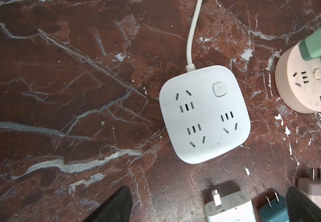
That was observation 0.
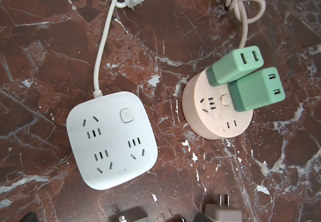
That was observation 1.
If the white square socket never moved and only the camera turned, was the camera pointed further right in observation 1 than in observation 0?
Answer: Yes.
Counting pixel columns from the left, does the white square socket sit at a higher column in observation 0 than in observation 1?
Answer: Yes.
